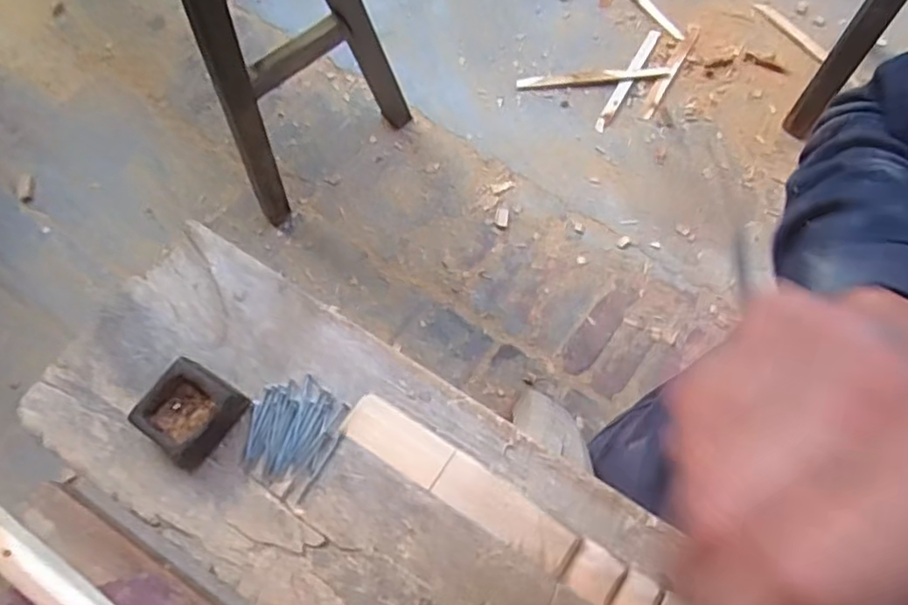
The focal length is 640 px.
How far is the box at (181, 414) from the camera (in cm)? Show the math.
Edge pixels: (227, 382), (165, 455)
True size ≈ 5.7 cm
Apparent size = √((227 − 165)² + (455 − 382)²) = 96 px
Distance = focal length × true size / apparent size = 640 × 5.7 / 96 = 38.0 cm
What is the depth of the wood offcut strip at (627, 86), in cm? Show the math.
Edge pixels: (657, 30), (597, 132)
True size ≈ 20.0 cm
Apparent size = √((657 − 597)² + (132 − 30)²) = 118 px
Distance = focal length × true size / apparent size = 640 × 20.0 / 118 = 108.5 cm
